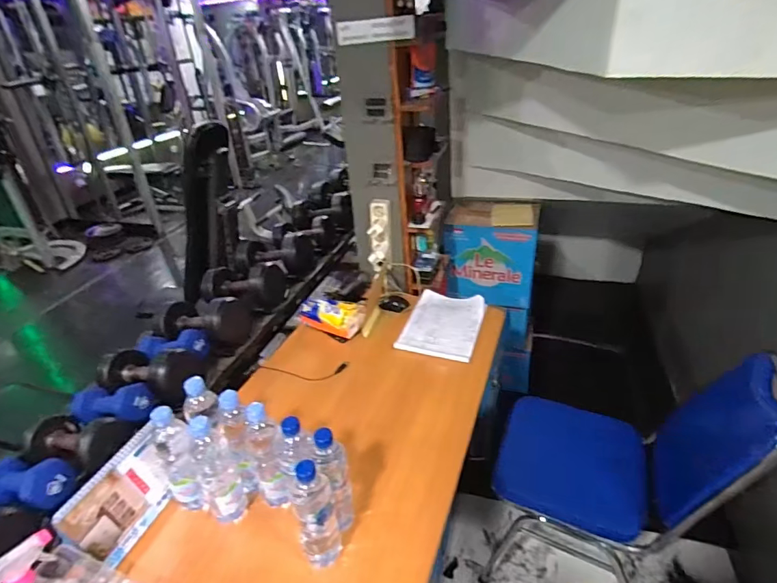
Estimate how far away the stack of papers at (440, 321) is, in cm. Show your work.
Endpoints: (407, 320), (478, 335)
Physical size ≈ 23.3 cm
Size in pixels = √((478 - 407)² + (335 - 320)²) = 73 px
Focal length ≈ 450 px
Distance from the camera = focal length · physical size / size in pixels = 450 · 23.3 / 73 = 143.6 cm
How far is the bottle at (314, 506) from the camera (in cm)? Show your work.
Endpoints: (303, 459), (327, 565)
Physical size ≈ 18.2 cm
Size in pixels = √((327 - 303)² + (565 - 459)²) = 109 px
Distance from the camera = focal length · physical size / size in pixels = 450 · 18.2 / 109 = 75.1 cm
